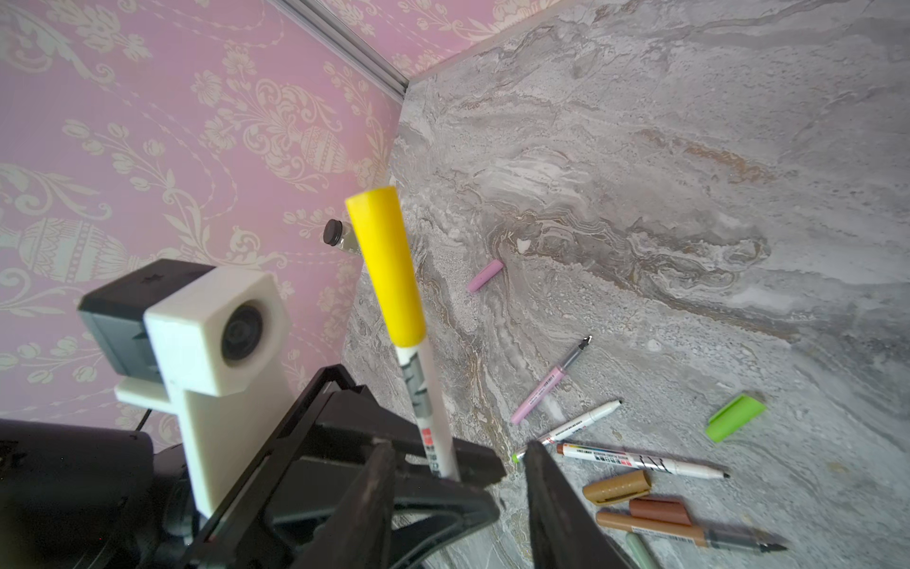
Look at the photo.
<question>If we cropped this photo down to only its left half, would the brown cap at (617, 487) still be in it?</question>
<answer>No.</answer>
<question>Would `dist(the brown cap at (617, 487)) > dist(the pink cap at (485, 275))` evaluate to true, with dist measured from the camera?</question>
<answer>No.</answer>
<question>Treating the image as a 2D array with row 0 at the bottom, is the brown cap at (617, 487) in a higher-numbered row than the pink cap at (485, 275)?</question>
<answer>No.</answer>
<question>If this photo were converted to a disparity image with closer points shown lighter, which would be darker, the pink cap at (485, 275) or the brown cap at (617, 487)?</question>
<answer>The pink cap.</answer>
